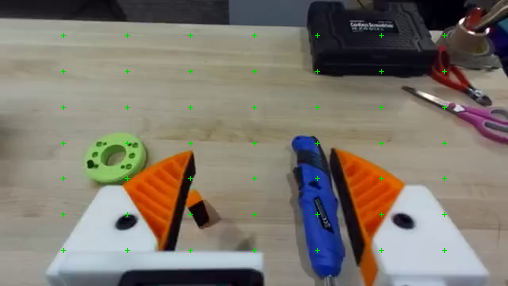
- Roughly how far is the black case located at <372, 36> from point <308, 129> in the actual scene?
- 22.5 cm or so.
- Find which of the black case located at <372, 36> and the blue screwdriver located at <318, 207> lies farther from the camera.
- I'd go with the black case.
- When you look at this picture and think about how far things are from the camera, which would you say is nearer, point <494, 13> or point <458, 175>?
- The nearer one is point <458, 175>.
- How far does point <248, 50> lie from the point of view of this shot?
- It's 61.6 cm away.
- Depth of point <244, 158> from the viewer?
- About 47.3 cm.
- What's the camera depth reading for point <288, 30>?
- Roughly 65.5 cm from the viewpoint.
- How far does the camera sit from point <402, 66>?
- Looks like 55.7 cm.
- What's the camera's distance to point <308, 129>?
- About 50.8 cm.
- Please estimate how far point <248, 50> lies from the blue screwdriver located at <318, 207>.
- 37.6 cm or so.
